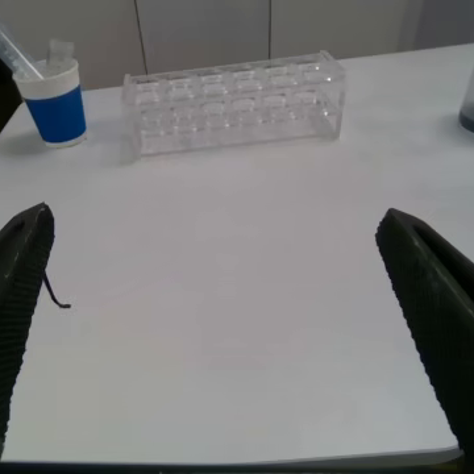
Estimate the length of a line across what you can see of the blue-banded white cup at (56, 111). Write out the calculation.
Real size ≈ 8.6 cm
Endpoints: (47, 77), (66, 145)
Size in the image = sqrt((66 - 47)^2 + (145 - 77)^2) = 71 px
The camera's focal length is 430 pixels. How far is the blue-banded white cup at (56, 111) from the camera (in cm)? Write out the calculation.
Depth = focal length * real size / size in the image = 430 * 8.6 / 71 = 52.1 cm
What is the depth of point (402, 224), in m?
0.107
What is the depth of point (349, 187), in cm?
40.4
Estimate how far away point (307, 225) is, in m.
0.371
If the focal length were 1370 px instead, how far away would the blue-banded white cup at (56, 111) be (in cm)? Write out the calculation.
Depth = focal length * real size / size in the image = 1370 * 8.6 / 71 = 165.9 cm
